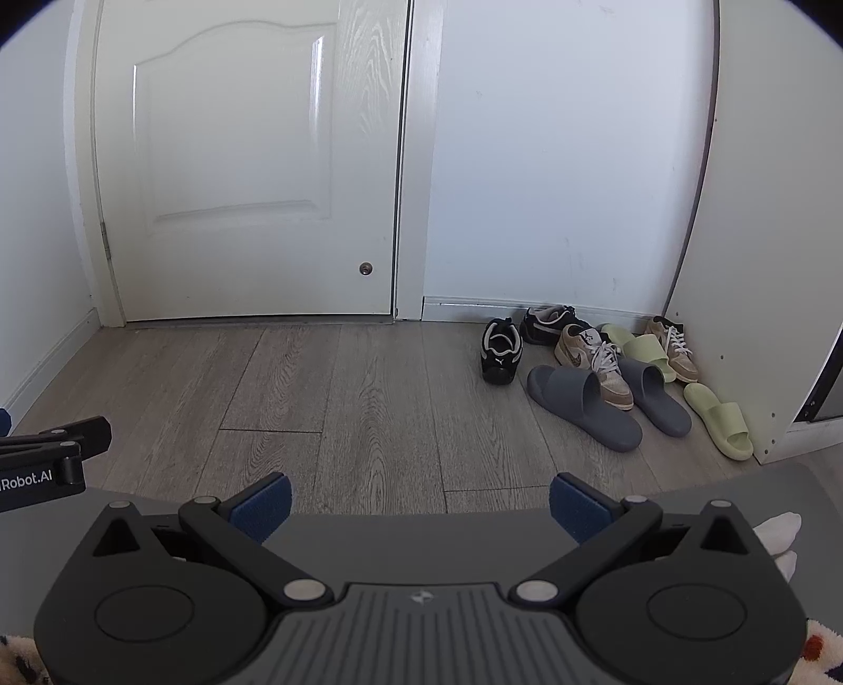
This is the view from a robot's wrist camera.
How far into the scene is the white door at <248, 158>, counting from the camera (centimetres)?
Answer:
50.0
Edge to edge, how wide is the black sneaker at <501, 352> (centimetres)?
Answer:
6.1
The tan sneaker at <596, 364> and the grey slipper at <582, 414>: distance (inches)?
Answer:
3.6
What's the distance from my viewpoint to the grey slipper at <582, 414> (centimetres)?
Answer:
48.5
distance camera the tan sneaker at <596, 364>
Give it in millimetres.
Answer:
533
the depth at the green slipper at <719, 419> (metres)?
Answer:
0.482
